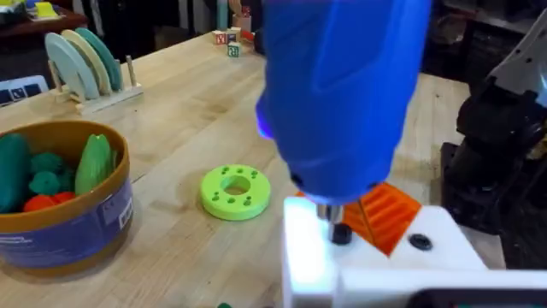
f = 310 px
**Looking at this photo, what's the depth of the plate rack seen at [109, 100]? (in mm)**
552 mm

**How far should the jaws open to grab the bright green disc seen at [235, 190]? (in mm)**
84 mm

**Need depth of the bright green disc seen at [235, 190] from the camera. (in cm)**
41 cm

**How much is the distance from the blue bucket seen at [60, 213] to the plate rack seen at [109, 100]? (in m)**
0.37 m

